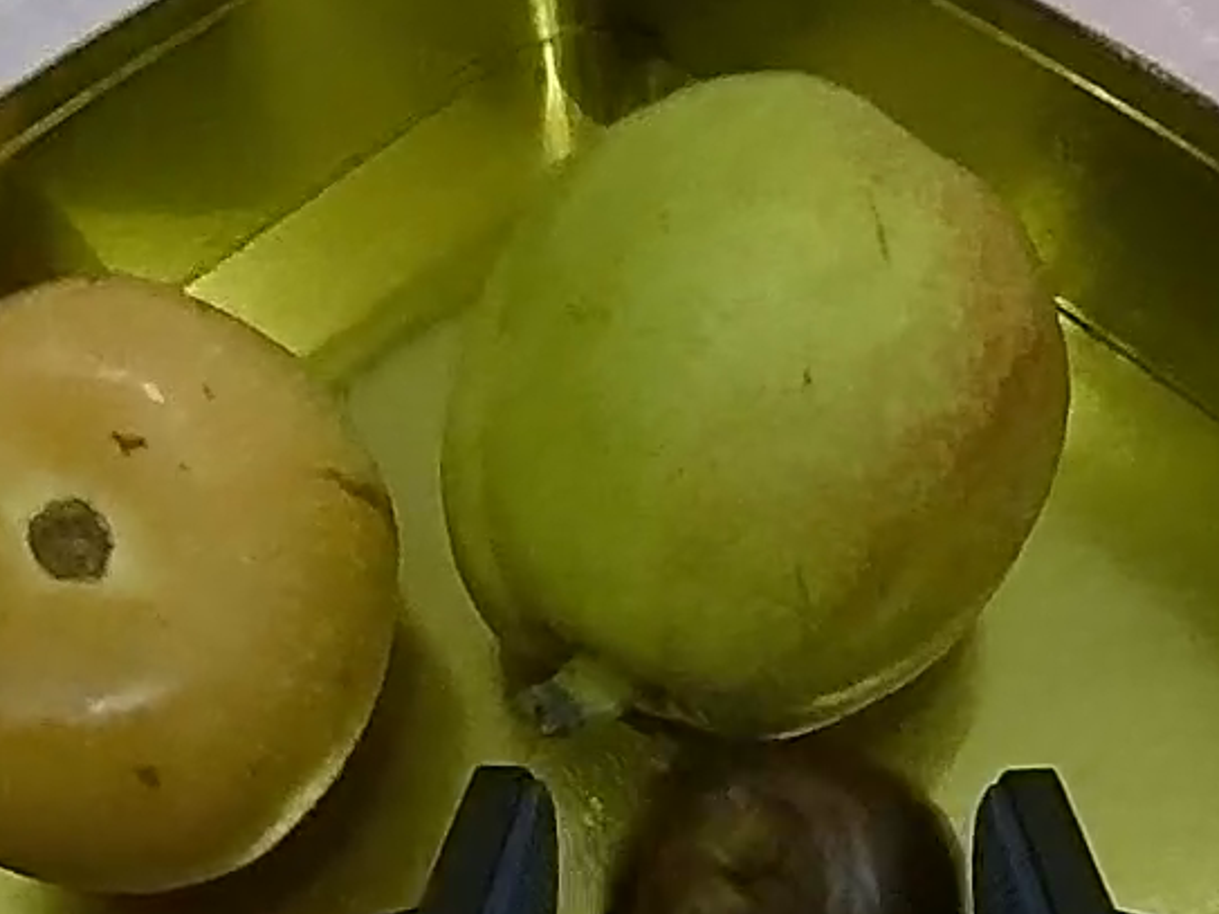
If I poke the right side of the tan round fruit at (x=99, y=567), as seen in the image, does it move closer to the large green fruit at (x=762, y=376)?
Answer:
no
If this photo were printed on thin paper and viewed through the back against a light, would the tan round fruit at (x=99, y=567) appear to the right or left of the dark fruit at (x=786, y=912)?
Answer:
right
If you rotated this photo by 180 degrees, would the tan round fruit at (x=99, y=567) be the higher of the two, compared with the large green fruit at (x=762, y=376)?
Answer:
yes
